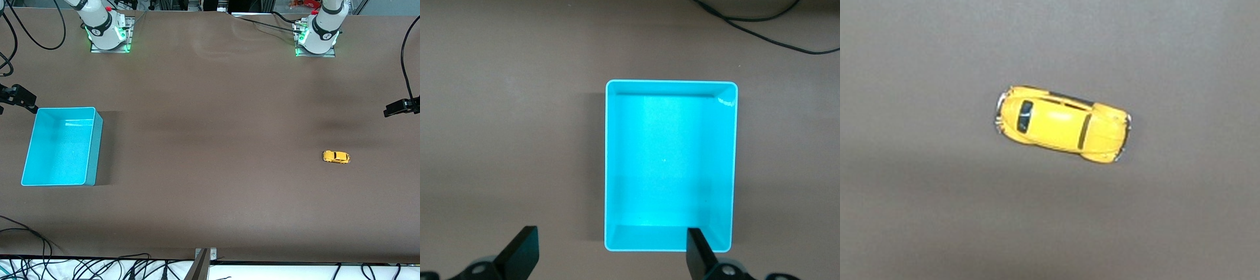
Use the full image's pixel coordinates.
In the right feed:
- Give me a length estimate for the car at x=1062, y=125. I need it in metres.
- Around 0.111 m long.
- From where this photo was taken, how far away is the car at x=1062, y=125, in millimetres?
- The camera is 450 mm from the car at x=1062, y=125.
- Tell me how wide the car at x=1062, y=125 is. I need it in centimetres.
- Just about 4.4 cm.
